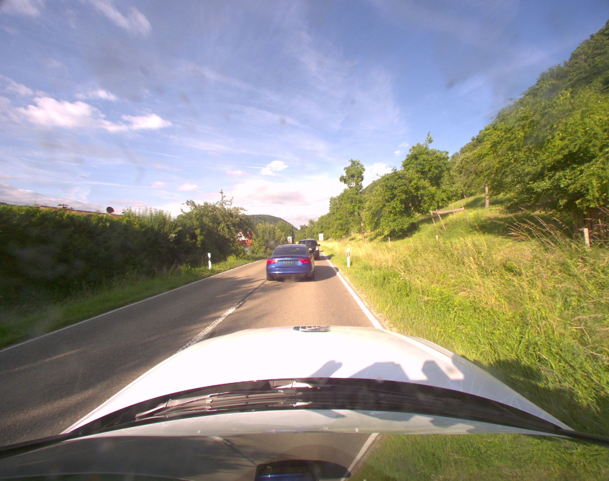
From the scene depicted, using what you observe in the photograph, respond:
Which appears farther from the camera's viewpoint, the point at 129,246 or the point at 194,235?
the point at 194,235

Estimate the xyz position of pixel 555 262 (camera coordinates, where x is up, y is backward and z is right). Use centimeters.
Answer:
(-43, -429, 464)

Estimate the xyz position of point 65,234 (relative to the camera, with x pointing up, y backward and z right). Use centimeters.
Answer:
(20, -869, -929)

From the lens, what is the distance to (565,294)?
3.75 metres

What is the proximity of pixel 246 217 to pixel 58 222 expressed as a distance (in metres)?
17.1

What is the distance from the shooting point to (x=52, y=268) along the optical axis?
8.67 metres

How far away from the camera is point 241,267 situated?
13.9 meters

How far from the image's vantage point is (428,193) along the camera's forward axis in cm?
1975

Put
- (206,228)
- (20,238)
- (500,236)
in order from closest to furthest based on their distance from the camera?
(20,238) < (500,236) < (206,228)

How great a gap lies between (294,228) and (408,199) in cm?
5624

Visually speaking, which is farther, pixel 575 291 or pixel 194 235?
pixel 194 235

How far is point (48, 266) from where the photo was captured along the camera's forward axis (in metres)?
8.47

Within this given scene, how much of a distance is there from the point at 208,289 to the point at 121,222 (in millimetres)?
7914

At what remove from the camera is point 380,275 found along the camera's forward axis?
23.7ft

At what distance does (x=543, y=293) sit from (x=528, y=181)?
6197 mm

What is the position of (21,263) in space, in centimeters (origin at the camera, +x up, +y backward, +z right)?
(-79, -761, -958)

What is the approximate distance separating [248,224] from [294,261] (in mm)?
18433

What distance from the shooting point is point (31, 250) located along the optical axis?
24.9ft

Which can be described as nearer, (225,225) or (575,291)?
(575,291)

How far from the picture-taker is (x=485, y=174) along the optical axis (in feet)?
31.0

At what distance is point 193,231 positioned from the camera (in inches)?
609

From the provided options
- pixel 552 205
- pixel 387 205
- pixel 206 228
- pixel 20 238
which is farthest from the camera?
pixel 387 205

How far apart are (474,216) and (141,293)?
21.2 meters
